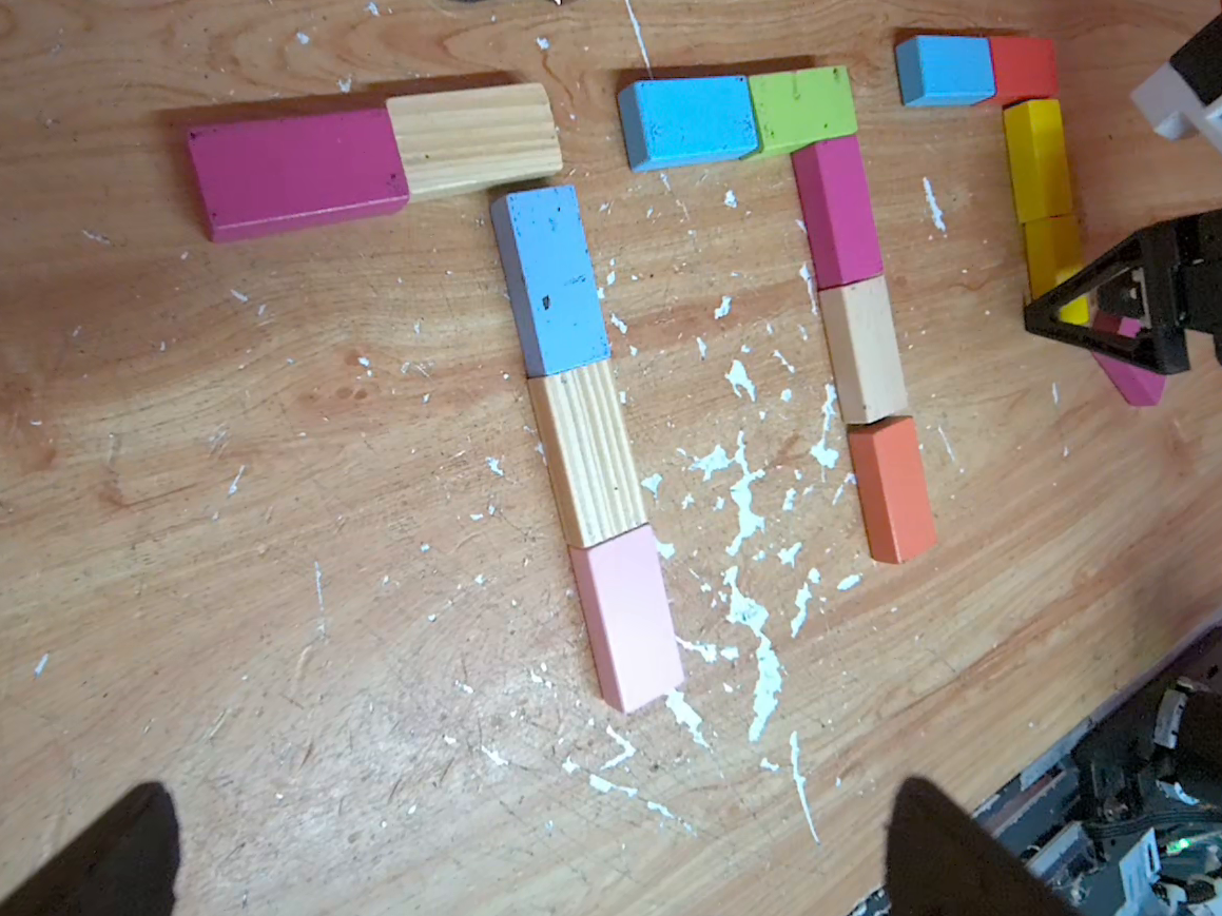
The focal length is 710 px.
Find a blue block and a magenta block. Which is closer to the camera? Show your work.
Blue block: at (538, 228), depth: about 24.7 cm
Magenta block: at (299, 170), depth: about 21.1 cm
Comparison: 21.1 < 24.7
Answer: magenta block
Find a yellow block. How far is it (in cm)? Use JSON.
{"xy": [1038, 153], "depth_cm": 38.9}
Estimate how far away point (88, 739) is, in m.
0.20
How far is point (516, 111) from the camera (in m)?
0.24
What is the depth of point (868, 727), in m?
0.34
